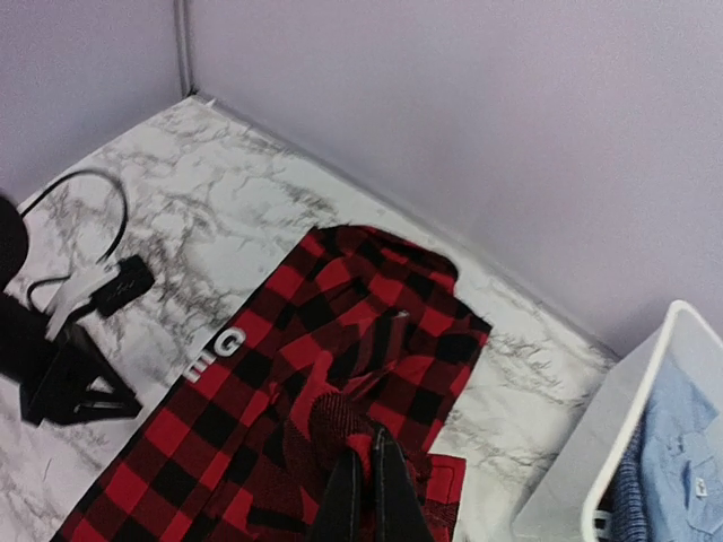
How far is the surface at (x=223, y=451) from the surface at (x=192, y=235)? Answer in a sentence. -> Taking depth into account, the surface at (x=223, y=451) and the surface at (x=192, y=235) are 29.6 centimeters apart.
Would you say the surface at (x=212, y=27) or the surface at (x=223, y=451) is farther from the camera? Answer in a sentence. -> Between the surface at (x=223, y=451) and the surface at (x=212, y=27), the one that lies farther from the camera is the surface at (x=212, y=27).
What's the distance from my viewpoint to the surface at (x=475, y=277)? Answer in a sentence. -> The camera is separated from the surface at (x=475, y=277) by 54.5 centimeters.
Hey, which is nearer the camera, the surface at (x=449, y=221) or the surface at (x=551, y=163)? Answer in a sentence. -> Between the surface at (x=449, y=221) and the surface at (x=551, y=163), the one that comes first in depth is the surface at (x=551, y=163).
